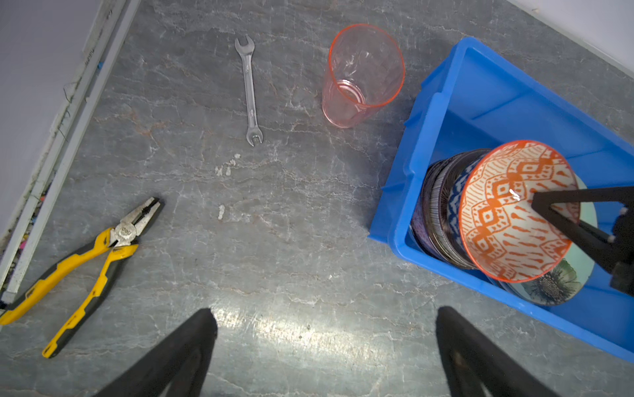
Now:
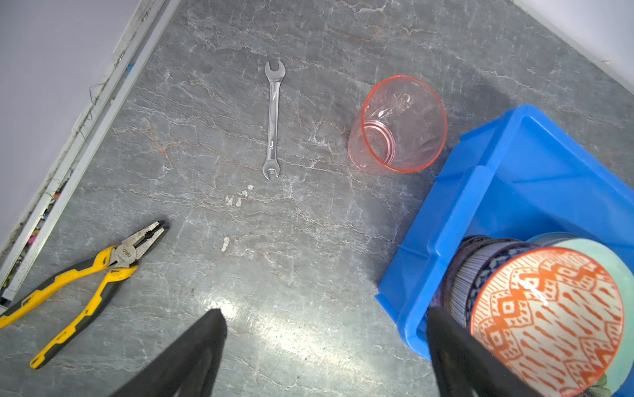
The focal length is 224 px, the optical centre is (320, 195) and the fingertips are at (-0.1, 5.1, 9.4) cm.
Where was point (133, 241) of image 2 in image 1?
[131, 219]
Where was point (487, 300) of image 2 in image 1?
[469, 213]
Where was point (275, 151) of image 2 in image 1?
[256, 119]
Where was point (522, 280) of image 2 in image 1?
[495, 188]
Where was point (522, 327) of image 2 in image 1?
[502, 230]
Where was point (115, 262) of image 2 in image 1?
[115, 242]
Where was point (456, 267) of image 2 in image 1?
[429, 193]
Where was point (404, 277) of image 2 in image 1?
[389, 209]
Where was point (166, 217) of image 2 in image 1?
[159, 194]
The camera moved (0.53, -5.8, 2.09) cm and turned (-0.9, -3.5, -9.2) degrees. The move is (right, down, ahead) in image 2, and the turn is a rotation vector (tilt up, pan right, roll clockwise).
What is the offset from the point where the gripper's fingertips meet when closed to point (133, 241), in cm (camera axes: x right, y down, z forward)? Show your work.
Match in image 1: (131, 219)
Lens distortion: small
With the camera's turn undone = (131, 219) rotated by (0.9, 3.5, 9.2) degrees = (152, 186)
Parallax in y = 186 - 241 = -55 px
Pixels from centre = 186 - 195 = -9 px
Depth = (focal length × move down - pixels from centre × move ahead) / parallax = (224 × (-5.8) - (-9) × 2.09) / (-55) = (-1299.2 - (-18.81)) / (-55) = -1280.39 / (-55) = 23.3 cm
Right of the camera ≈ -19.7 cm
Down from the camera ≈ 4.5 cm
Offset = (right, down, depth) - fingertips = (-19.7, 4.5, 23.3) - (-0.1, 5.1, 9.4) = (-19.6, -0.6, 13.9) cm
Between the fingers? no
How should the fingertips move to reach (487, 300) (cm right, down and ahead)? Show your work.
Match in image 1: (469, 213)
Lens distortion: small
With the camera's turn undone = (469, 213) rotated by (0.9, 3.5, 9.2) degrees = (484, 236)
Parallax in y = 236 - 300 = -64 px
Pixels from centre = 236 - 195 = 41 px
Depth = (focal length × move down - pixels from centre × move ahead) / parallax = (224 × (-5.8) - 41 × 2.09) / (-64) = (-1299.2 - 85.69) / (-64) = -1384.89 / (-64) = 21.6 cm
Right of the camera ≈ 16.1 cm
Down from the camera ≈ 9.5 cm
Offset = (right, down, depth) - fingertips = (16.1, 9.5, 21.6) - (-0.1, 5.1, 9.4) = (16.2, 4.4, 12.2) cm
Between the fingers? no
